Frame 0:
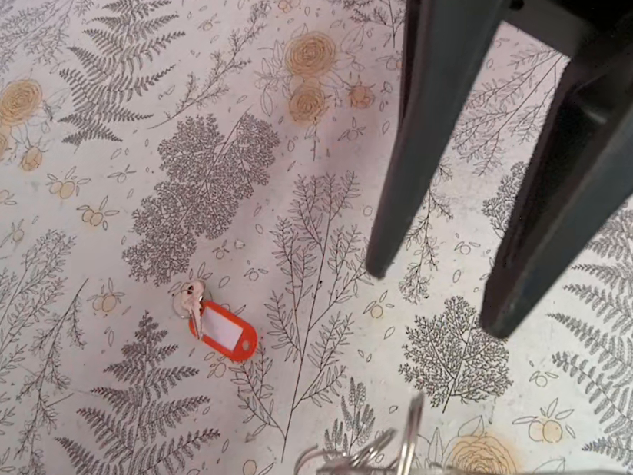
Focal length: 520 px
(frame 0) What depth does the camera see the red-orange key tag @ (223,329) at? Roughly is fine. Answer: Around 33 cm.
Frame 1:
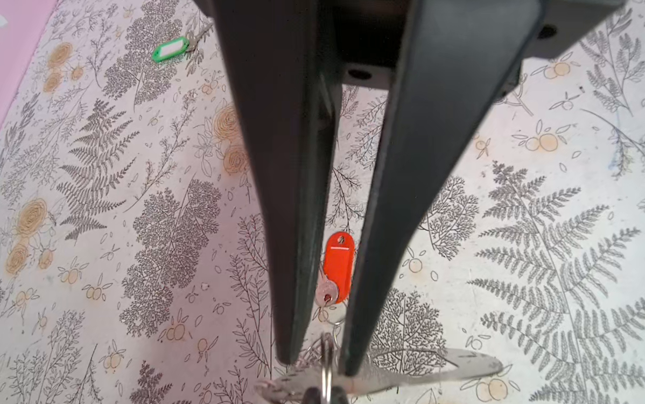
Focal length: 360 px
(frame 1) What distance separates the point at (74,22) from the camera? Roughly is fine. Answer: Around 49 cm.
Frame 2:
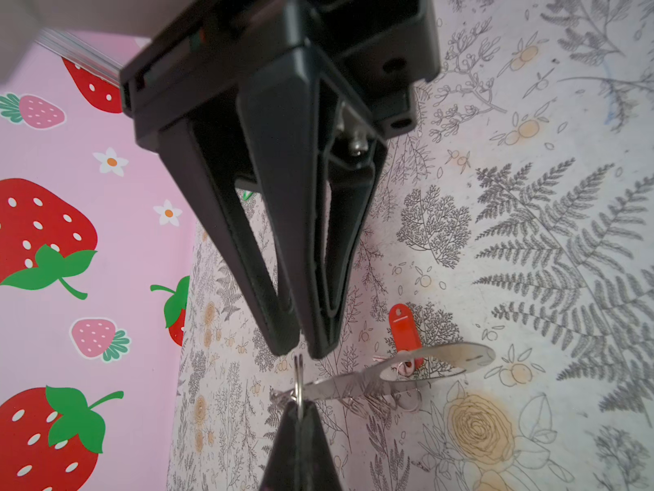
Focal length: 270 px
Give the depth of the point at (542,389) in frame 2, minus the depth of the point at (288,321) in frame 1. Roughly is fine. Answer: 9 cm.
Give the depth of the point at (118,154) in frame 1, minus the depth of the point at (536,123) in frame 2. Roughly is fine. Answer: 17 cm.
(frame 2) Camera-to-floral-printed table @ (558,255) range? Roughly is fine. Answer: Around 18 cm.
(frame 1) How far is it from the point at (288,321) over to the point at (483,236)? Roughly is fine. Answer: Around 20 cm.
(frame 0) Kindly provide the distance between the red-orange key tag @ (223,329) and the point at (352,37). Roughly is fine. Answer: Around 22 cm.
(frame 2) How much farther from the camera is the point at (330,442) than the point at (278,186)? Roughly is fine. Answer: Around 18 cm.
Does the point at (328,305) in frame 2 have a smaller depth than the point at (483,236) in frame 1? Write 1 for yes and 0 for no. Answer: 1
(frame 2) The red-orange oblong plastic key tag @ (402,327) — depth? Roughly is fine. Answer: Around 23 cm.
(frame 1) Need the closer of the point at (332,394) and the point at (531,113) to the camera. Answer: The point at (332,394).
